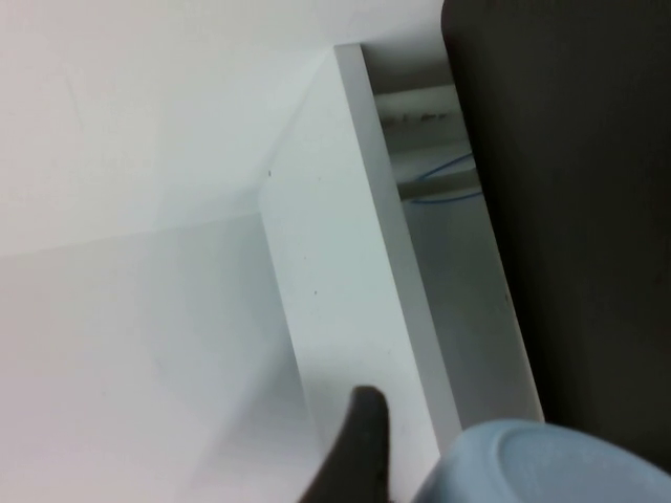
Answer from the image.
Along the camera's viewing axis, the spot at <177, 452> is 42.0 in out.
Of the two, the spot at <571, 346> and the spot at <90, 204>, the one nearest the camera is the spot at <571, 346>.
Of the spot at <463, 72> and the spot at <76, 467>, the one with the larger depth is the spot at <76, 467>.
